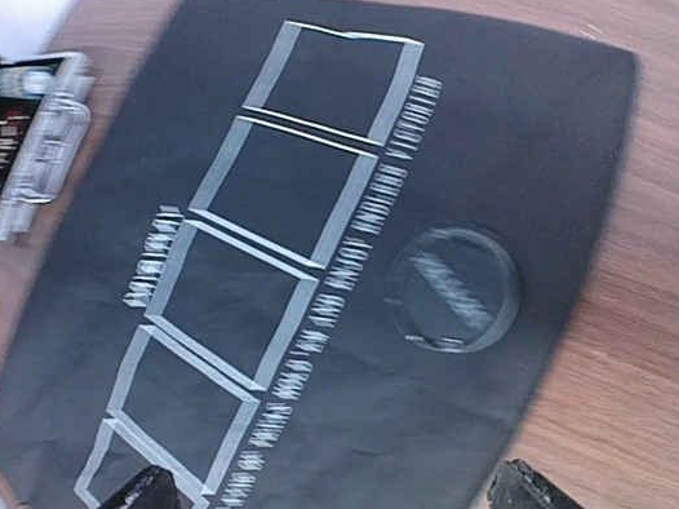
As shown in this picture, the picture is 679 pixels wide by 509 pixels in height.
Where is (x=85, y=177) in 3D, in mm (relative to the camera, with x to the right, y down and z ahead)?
(-216, -66, 328)

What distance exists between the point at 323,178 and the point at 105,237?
180 mm

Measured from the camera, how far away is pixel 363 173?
24.1 cm

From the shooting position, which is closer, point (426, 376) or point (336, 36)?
point (426, 376)

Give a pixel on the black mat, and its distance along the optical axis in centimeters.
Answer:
(528,145), 20.8 centimeters

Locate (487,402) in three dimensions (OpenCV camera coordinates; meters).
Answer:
(0.070, 0.069, 0.190)

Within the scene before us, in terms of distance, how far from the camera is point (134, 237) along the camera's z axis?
0.291 m

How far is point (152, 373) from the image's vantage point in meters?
0.262

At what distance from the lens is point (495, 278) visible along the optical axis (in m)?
0.201

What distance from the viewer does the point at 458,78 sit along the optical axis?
0.751 feet

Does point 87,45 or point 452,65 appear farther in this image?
point 87,45

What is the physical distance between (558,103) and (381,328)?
152mm

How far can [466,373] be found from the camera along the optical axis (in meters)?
0.197

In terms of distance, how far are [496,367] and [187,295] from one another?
0.610 feet

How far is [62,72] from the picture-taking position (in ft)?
1.168

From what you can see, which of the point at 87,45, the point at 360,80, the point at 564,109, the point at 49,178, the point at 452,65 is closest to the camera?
the point at 564,109

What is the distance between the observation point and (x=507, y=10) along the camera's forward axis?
0.239 m

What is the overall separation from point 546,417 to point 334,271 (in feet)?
0.435
